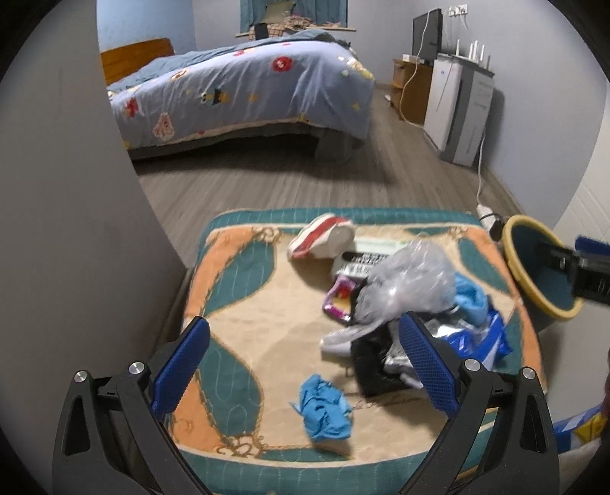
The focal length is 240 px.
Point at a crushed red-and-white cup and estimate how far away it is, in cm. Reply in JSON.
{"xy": [324, 240], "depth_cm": 28.0}
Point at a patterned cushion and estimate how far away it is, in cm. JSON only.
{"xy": [236, 305], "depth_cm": 28.9}
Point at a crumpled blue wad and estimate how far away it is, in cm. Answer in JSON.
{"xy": [324, 407], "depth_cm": 18.1}
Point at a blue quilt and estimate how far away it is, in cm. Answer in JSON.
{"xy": [248, 91], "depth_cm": 76.5}
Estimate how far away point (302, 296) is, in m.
0.299
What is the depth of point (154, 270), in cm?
39.0
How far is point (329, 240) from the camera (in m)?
0.283
